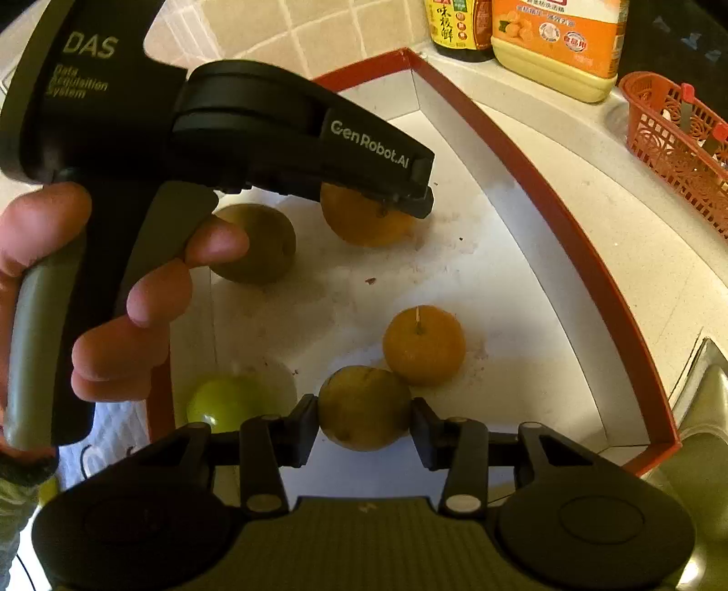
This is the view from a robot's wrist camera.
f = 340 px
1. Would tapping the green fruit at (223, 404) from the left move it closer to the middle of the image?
Yes
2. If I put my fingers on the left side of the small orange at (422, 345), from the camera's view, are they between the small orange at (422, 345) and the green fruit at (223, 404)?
Yes
